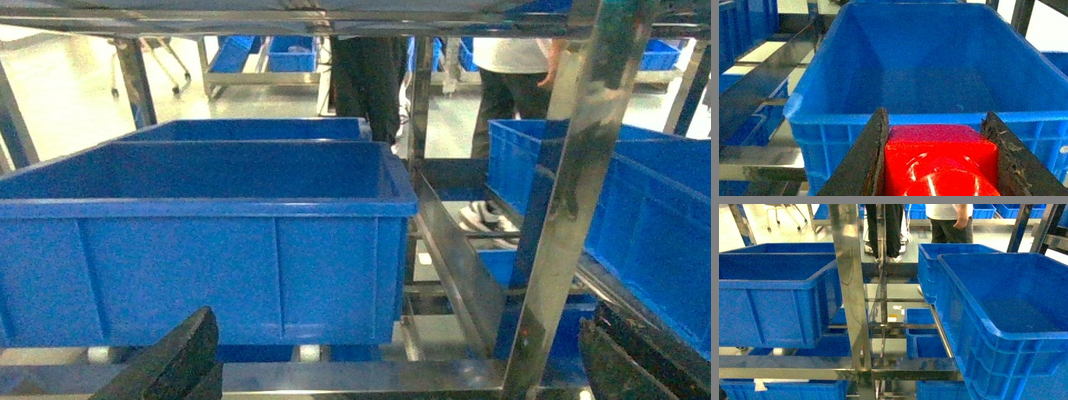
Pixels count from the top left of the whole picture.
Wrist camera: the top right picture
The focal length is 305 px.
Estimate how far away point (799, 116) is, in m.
0.29
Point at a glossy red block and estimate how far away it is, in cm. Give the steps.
Location: (941, 169)
Edges: (886, 177), (997, 177)
Size in the image = 997 - 886 = 111 px
Actual size: about 2.8 cm
Depth = focal length * actual size / size in the image = 305 * 2.8 / 111 = 7.7 cm
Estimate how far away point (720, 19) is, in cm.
73.6
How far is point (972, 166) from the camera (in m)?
0.08
